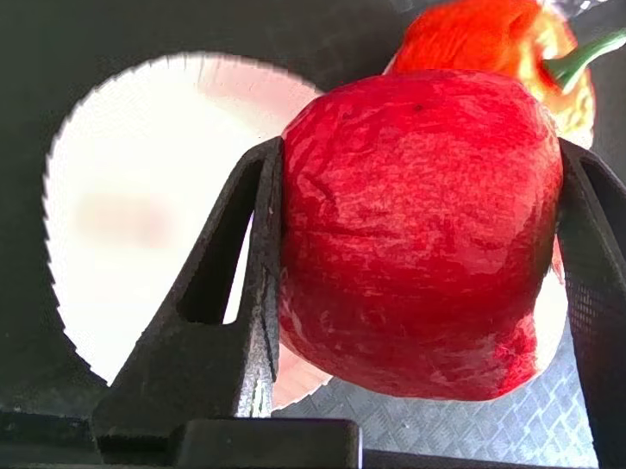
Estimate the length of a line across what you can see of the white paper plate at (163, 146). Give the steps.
True size ≈ 8.4 cm
Edges: (56, 295), (229, 55)
Size in the image = √((229 − 56)² + (295 − 55)²) = 296 px
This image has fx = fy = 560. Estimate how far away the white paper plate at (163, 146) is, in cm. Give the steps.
Depth = focal length × true size ÷ size in the image = 560 × 8.4 ÷ 296 = 15.9 cm
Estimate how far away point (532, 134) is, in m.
0.10
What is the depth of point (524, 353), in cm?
10.0
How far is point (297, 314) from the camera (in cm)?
10.5
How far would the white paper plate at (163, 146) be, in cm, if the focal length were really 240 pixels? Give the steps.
Depth = focal length × true size ÷ size in the image = 240 × 8.4 ÷ 296 = 6.8 cm
